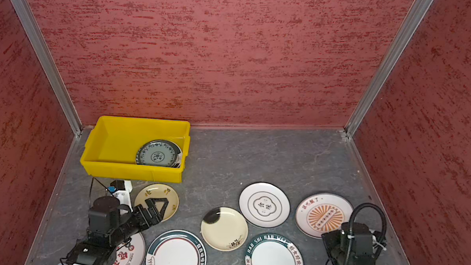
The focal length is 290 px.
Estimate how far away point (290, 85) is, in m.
1.111
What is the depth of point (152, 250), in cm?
87.9
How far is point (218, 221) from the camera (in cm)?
95.8
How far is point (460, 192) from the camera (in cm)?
74.8
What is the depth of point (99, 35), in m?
0.958
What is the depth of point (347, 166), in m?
1.136
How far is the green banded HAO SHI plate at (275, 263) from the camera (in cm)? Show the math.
Real size ≈ 18.1 cm
Opposite edges: (245, 263), (305, 263)
Size in pixels = 305 - 245 = 60 px
Depth = focal length · real size / size in pixels = 290 · 18.1 / 60 = 87.5 cm
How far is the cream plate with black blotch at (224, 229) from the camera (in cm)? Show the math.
Real size ≈ 14.4 cm
Opposite edges: (224, 207), (224, 251)
Size in pixels = 251 - 207 = 44 px
Depth = focal length · real size / size in pixels = 290 · 14.4 / 44 = 94.9 cm
